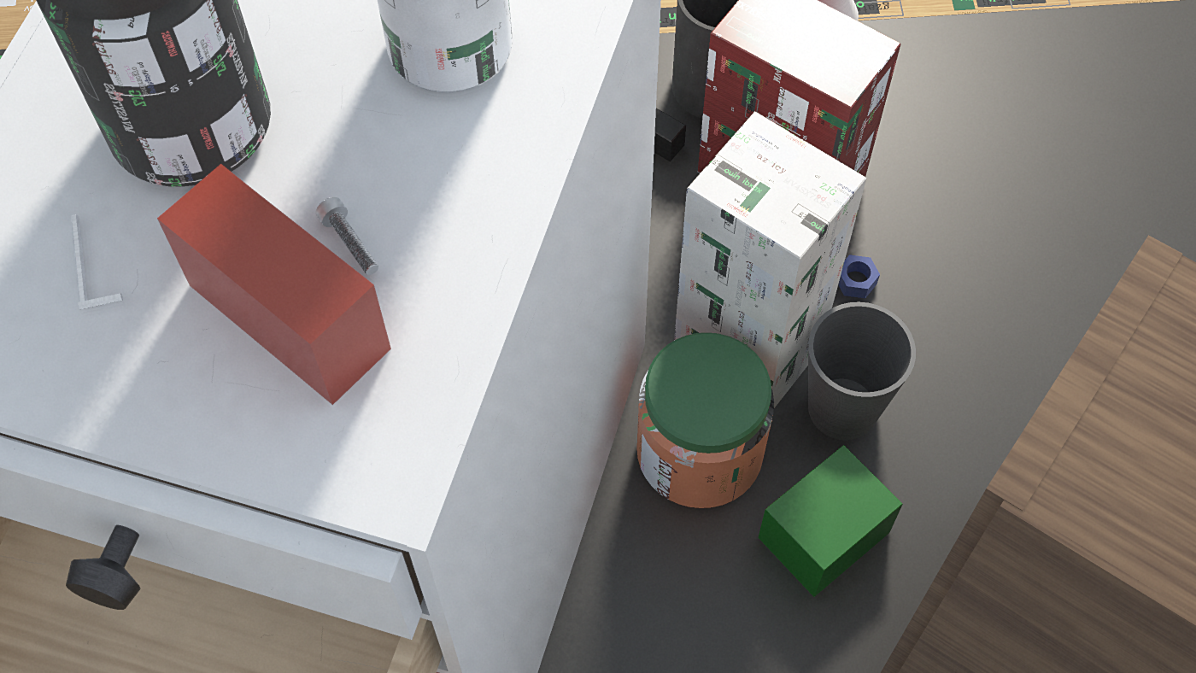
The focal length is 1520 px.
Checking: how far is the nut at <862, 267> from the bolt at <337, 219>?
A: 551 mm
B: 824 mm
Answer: A: 551 mm
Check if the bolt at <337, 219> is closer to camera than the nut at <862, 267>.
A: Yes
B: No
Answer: A: Yes
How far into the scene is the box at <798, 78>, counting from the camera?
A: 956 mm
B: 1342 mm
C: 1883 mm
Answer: A: 956 mm
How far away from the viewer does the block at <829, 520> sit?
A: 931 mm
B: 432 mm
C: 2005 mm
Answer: A: 931 mm
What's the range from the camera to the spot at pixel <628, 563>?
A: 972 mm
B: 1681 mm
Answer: A: 972 mm
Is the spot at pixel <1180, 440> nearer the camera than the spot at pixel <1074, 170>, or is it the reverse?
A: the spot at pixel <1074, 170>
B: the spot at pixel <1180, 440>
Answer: B: the spot at pixel <1180, 440>
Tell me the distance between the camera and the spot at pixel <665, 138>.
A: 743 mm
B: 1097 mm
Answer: B: 1097 mm
